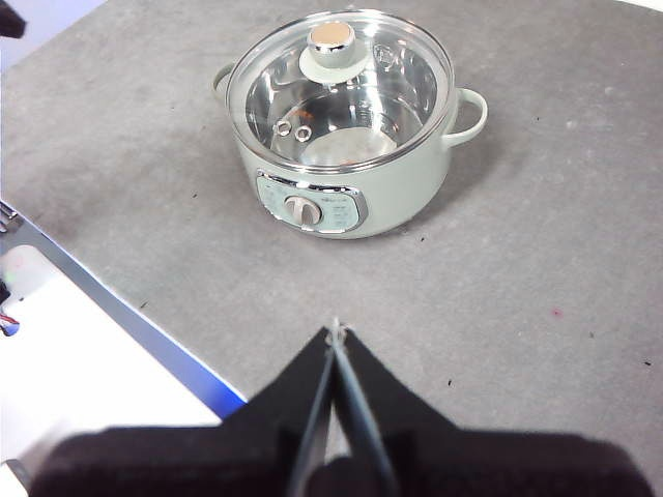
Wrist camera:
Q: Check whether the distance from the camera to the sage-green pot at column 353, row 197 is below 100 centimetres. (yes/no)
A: Yes.
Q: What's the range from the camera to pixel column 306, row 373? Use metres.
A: 0.099 metres.
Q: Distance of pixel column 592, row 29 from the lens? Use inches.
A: 26.7 inches.
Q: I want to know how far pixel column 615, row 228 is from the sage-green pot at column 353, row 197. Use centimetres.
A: 29.9 centimetres.
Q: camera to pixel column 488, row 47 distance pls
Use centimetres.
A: 68.6 centimetres.
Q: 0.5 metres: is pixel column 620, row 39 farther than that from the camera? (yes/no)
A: Yes.
